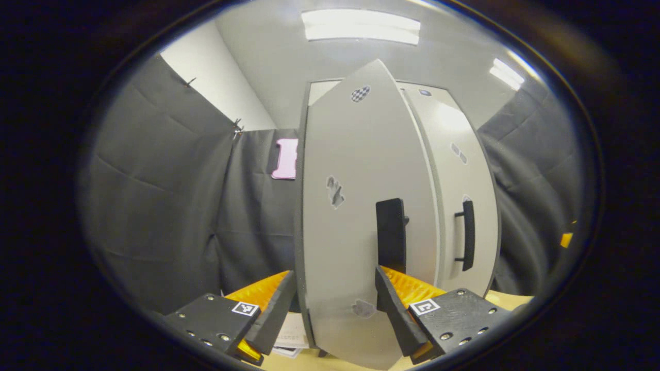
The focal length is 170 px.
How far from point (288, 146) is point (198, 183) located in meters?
0.667

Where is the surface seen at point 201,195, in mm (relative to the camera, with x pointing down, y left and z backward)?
(54, 737, -742)

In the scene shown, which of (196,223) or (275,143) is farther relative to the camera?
(275,143)

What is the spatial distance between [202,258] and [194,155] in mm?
672

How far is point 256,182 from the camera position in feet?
3.188

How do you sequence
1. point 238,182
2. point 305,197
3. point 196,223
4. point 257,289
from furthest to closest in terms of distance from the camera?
point 238,182
point 196,223
point 305,197
point 257,289

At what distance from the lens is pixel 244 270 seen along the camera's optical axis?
0.741 metres

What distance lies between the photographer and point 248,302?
73 mm

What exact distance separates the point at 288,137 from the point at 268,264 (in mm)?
979

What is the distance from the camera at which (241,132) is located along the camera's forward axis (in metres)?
1.122

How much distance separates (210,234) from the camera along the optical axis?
0.732 m

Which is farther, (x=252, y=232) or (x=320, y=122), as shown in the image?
(x=252, y=232)

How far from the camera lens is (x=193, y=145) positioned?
2.305ft

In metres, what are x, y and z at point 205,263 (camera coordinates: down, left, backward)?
(0.476, 0.685, -0.626)

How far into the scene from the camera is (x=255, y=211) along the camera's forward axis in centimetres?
89.1

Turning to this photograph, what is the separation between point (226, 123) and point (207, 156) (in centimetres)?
39.8

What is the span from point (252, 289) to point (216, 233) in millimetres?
968

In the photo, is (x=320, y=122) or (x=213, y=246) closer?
(x=320, y=122)

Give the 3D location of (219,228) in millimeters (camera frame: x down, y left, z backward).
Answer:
(279, 662, -808)

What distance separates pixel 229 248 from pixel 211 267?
18.3 centimetres

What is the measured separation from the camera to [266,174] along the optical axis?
3.288ft

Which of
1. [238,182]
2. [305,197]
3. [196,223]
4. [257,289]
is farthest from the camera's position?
[238,182]

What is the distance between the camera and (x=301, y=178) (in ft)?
1.264
